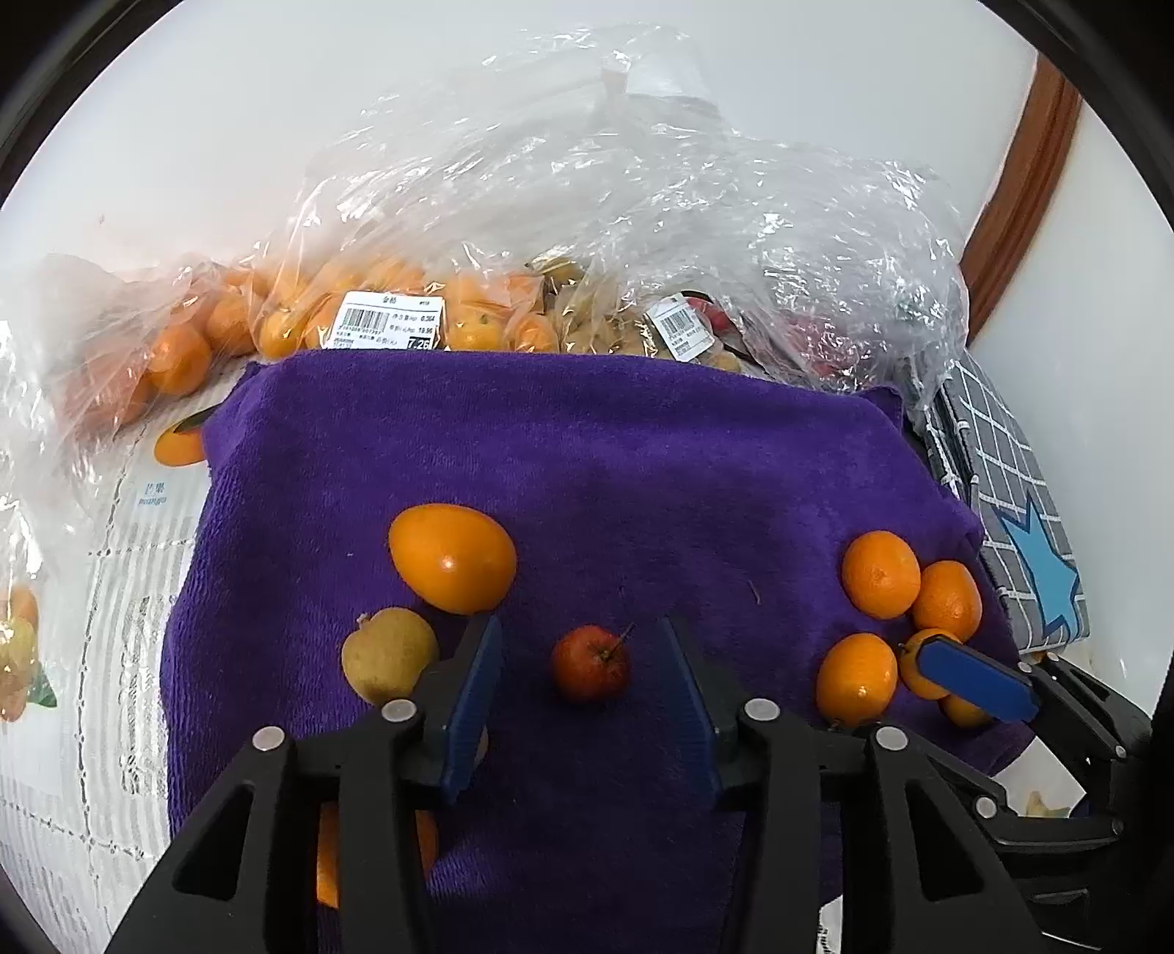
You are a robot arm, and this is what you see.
Input: will need to grip the small red fruit located at <588, 660>, how wide is it
[A] 22 mm [B] 12 mm
Output: A
Input: Please determine how far apart the purple terry towel located at <646, 488> and the small red fruit located at <588, 660> are.
[A] 88 mm [B] 183 mm
Output: A
